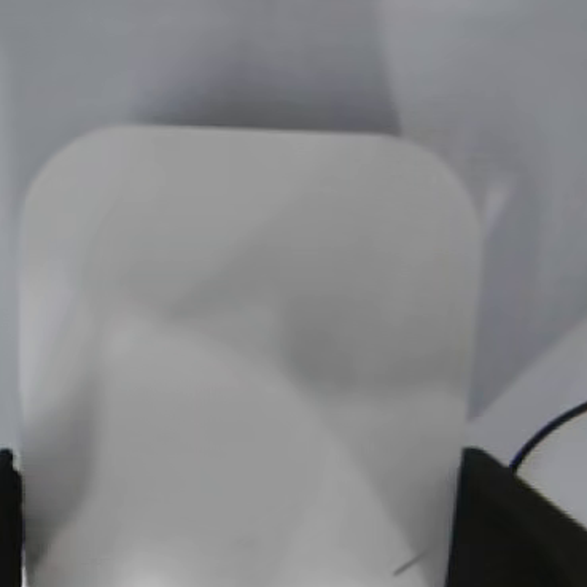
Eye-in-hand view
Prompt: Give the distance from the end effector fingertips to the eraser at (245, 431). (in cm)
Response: 1.5 centimetres

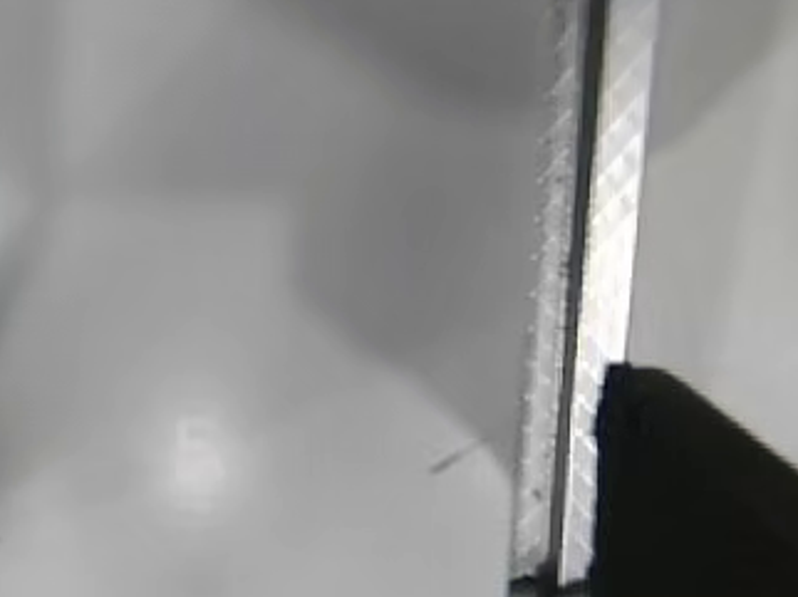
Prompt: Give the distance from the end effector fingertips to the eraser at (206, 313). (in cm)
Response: 1.7 centimetres

